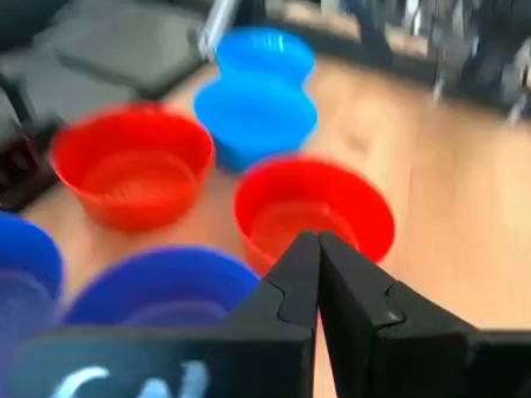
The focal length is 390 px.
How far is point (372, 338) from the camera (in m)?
0.063
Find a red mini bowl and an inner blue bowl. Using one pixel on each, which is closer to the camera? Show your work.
Red mini bowl: at (133, 155), depth ~ 31.8 cm
Inner blue bowl: at (260, 50), depth ~ 41.7 cm
Comparison: 31.8 < 41.7
Closer: red mini bowl
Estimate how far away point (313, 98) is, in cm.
43.1
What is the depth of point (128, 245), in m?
0.269
